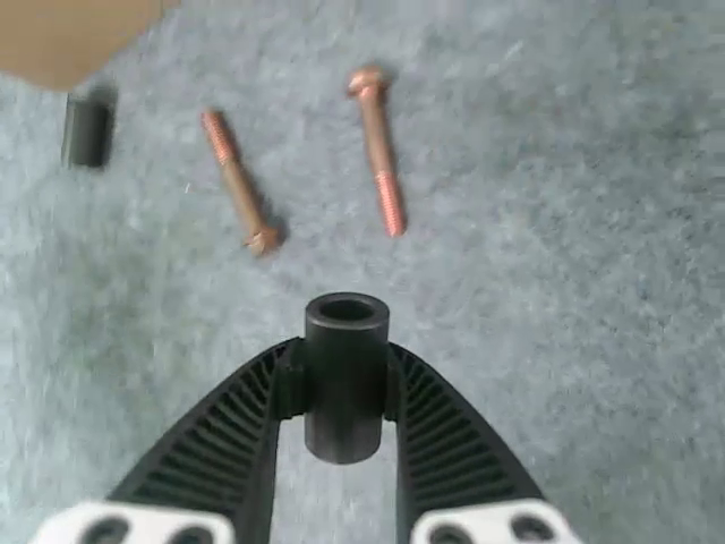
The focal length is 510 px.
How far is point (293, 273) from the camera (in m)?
0.254
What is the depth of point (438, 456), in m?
0.089
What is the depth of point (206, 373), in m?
0.266
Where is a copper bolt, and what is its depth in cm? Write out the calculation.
Position in the image: (263, 240)
Edges: (201, 115), (268, 251)
Apparent size = √((268 − 201)² + (251 − 115)²) = 152 px
Physical size ≈ 7.5 cm
Distance from the camera = focal length × physical size ÷ apparent size = 510 × 7.5 ÷ 152 = 25.2 cm
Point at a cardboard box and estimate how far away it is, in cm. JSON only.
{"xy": [57, 42], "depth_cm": 23.6}
